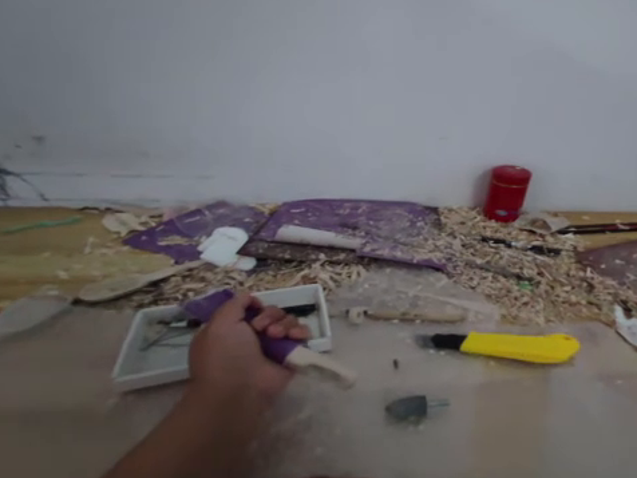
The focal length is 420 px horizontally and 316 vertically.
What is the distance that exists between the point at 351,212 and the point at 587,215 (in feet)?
1.459

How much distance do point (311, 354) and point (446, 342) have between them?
171 mm

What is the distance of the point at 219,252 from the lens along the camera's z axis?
0.639 m

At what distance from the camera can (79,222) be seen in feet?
2.600

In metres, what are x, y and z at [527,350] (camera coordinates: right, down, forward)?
(0.217, 0.158, 0.433)

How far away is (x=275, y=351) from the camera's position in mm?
380

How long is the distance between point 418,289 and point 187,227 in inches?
14.54

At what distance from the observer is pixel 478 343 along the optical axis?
1.477 ft

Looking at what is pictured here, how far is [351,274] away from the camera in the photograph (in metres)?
0.569

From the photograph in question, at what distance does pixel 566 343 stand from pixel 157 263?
20.99 inches

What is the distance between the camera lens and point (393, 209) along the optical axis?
730 mm

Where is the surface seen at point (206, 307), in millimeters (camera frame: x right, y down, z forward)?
(-86, 72, 427)

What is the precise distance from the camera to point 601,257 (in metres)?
0.574

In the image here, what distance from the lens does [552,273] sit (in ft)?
1.787

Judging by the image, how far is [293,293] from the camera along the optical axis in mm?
546

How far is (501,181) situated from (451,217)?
0.400 feet

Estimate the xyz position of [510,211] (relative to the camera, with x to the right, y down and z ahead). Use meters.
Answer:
(0.325, -0.056, 0.675)
